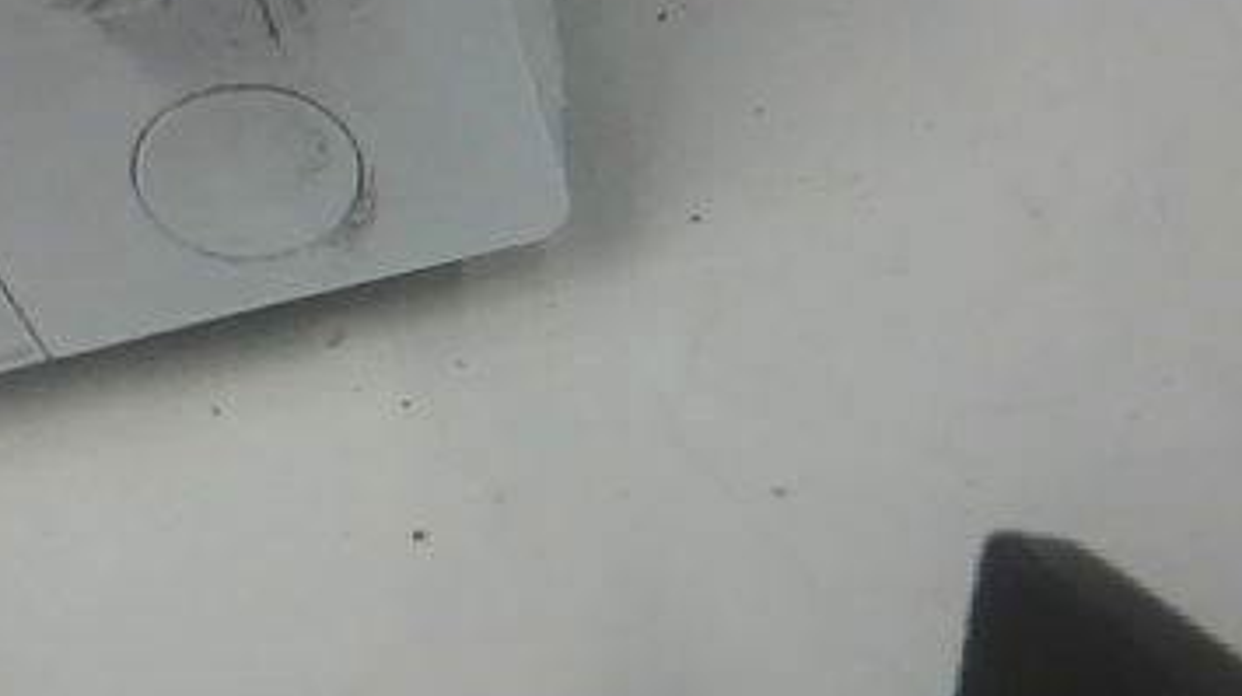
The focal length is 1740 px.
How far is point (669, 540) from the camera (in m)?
0.254
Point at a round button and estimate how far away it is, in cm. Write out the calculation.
Pixel: (246, 173)
Edge pixels: (134, 174), (365, 174)
Size in pixels = 365 − 134 = 231 px
True size ≈ 3.6 cm
Depth = focal length × true size / size in pixels = 1740 × 3.6 / 231 = 27.1 cm
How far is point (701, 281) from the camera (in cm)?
29.1
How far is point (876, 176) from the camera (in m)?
0.296
